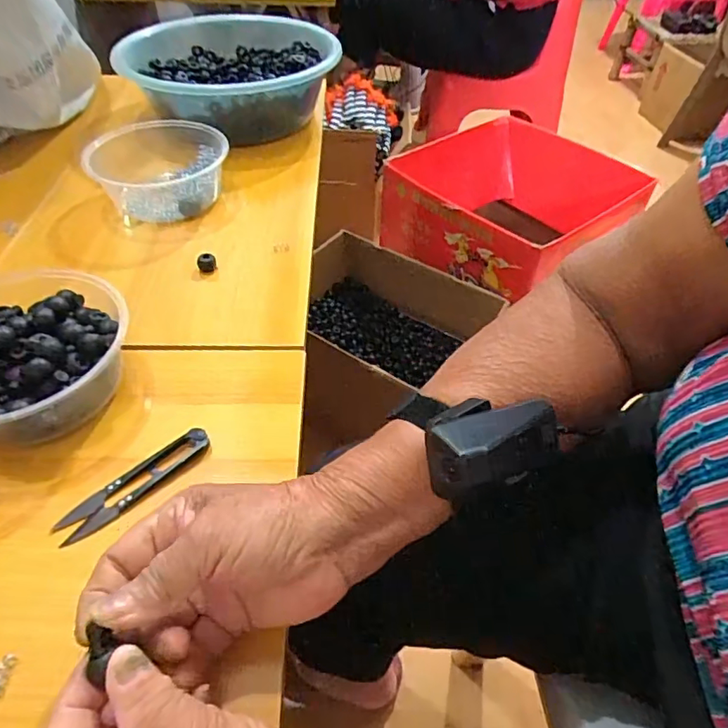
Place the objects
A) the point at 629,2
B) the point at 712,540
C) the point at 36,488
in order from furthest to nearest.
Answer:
the point at 629,2
the point at 36,488
the point at 712,540

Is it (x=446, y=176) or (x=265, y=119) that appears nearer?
(x=265, y=119)

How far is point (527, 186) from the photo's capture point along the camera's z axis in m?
1.121

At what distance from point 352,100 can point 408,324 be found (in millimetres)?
562

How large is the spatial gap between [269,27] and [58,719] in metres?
0.804

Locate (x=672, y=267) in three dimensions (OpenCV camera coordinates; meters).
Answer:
(0.144, -0.045, 0.246)

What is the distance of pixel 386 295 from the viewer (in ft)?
3.348

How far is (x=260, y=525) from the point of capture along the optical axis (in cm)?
23.8

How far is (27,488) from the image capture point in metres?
0.338

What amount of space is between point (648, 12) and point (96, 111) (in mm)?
2297

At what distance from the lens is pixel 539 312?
0.302m

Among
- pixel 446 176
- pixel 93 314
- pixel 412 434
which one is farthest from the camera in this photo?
pixel 446 176

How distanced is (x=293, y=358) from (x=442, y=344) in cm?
60.3

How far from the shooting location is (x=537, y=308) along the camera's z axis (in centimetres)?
30.5

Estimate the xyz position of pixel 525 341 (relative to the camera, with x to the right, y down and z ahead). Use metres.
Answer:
(0.089, -0.013, 0.292)

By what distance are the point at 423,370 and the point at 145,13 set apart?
3.323 feet

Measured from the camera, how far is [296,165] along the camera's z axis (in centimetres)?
64.0

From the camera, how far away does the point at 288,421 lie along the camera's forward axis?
0.389 metres

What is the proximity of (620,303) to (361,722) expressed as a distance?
61.8 centimetres

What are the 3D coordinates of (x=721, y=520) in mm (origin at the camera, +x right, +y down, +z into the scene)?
(141, 62, 211)

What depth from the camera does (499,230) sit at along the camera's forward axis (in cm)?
82.2

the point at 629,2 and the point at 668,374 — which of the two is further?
the point at 629,2
